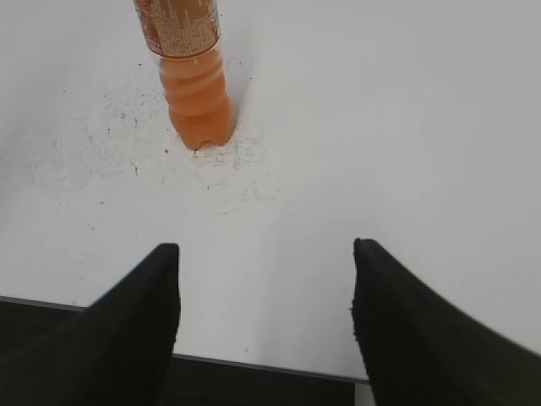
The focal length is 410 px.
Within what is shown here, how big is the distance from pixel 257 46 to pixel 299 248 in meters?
0.27

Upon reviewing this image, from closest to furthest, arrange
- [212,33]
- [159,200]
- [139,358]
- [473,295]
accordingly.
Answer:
[139,358] < [212,33] < [473,295] < [159,200]

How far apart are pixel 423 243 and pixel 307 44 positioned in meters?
0.27

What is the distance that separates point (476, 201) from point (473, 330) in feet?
1.06

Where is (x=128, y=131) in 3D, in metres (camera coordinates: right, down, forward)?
(-0.145, -0.057, 0.420)

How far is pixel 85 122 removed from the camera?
428mm

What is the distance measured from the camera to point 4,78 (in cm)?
46.8

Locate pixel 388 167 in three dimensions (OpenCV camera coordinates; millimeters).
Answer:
(108, -18, 389)

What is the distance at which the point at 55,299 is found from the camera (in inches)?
12.74

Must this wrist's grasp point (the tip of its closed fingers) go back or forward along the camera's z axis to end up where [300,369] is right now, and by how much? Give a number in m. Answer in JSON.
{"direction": "forward", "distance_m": 0.171}

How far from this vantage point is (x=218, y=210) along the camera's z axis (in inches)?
14.41

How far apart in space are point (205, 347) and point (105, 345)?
247 mm

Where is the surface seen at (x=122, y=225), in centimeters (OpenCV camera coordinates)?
(-13.0, 3.3, 35.9)

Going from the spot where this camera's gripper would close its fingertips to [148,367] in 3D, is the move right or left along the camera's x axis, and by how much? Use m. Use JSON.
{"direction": "left", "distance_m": 0.025}

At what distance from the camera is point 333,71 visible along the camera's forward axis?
46.5 cm

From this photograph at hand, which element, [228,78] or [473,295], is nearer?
[473,295]

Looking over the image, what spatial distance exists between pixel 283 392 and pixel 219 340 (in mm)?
58

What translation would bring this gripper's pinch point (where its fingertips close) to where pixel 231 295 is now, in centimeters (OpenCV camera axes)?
(-3.1, 5.8, 20.1)

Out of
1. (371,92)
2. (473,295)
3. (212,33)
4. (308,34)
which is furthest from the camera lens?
(308,34)

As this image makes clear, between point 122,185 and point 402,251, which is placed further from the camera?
point 122,185

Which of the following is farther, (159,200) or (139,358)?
(159,200)

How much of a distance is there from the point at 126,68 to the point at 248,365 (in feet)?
1.15

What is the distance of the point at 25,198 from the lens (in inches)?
14.83

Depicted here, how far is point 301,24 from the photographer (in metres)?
0.51

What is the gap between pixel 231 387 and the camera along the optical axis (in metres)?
0.29

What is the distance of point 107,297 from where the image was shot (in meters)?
0.09

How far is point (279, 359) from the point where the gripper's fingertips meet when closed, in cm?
19.9
